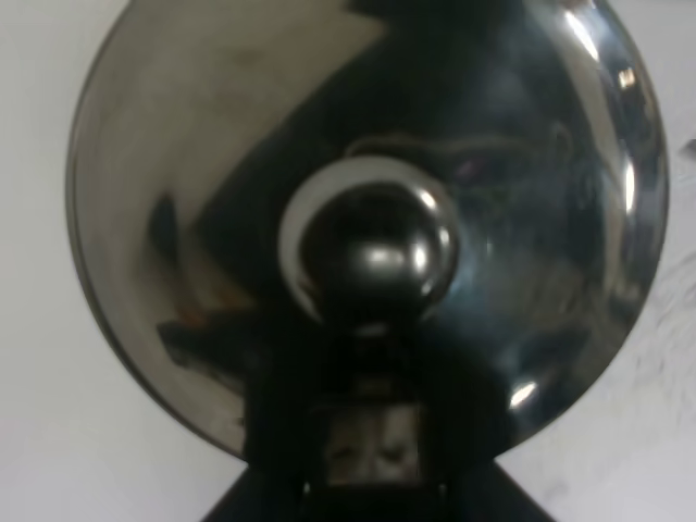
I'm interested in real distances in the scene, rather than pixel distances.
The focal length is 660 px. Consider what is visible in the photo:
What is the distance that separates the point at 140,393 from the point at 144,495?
0.157 feet

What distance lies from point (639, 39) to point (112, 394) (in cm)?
27.7

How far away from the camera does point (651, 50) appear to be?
269 millimetres

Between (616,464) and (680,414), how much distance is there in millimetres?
33

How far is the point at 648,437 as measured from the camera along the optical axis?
275 mm

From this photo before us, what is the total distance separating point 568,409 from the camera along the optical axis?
252 mm

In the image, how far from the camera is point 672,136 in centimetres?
26.9

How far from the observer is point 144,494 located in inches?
12.23

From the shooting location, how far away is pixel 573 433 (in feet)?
0.916

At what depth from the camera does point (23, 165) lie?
0.315m

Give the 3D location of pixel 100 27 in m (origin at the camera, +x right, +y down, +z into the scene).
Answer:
(-0.113, -0.106, 0.306)

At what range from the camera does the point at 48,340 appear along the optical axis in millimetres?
317

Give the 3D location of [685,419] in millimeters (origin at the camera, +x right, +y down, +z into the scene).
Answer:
(138, 66, 273)

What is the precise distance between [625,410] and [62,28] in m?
0.301

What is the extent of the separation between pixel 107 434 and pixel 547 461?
7.85 inches

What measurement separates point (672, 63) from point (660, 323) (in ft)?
0.344

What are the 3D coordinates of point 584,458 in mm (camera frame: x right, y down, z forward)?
(99, 84, 279)

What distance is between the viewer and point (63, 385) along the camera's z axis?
31.6 cm
